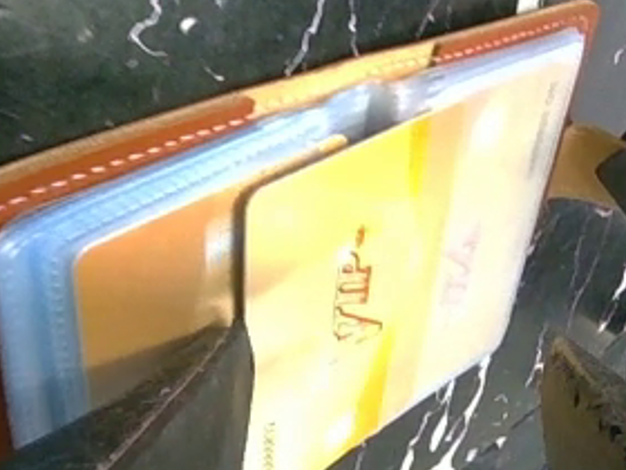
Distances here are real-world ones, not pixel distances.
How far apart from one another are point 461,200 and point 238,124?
0.214ft

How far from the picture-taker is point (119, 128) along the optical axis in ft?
0.406

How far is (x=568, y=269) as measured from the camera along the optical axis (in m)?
0.294

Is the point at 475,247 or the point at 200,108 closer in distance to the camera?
the point at 200,108

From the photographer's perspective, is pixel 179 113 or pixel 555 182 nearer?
pixel 179 113

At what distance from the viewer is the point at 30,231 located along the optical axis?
111 millimetres

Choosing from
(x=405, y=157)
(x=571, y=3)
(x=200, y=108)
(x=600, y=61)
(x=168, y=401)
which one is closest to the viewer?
(x=168, y=401)

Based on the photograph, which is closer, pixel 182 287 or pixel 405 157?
pixel 182 287

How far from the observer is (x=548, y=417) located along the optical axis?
136mm

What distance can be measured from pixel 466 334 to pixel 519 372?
0.097 m

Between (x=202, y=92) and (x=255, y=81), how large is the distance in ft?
0.035

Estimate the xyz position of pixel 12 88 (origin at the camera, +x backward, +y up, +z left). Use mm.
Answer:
(-110, 18, 36)

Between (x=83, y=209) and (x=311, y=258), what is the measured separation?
0.160ft

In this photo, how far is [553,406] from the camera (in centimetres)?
13.1

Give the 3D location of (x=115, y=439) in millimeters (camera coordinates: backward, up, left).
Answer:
(-97, -22, 21)

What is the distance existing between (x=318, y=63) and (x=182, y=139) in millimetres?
32

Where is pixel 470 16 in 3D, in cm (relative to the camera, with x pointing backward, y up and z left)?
(-17.5, 4.4, -3.2)

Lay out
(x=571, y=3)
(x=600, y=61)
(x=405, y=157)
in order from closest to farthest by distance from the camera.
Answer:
1. (x=405, y=157)
2. (x=571, y=3)
3. (x=600, y=61)

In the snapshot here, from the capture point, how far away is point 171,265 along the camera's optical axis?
0.427ft

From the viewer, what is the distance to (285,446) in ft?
0.582

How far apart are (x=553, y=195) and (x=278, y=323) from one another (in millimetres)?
114

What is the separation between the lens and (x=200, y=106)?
0.131 meters

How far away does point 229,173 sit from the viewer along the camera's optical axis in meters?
0.133
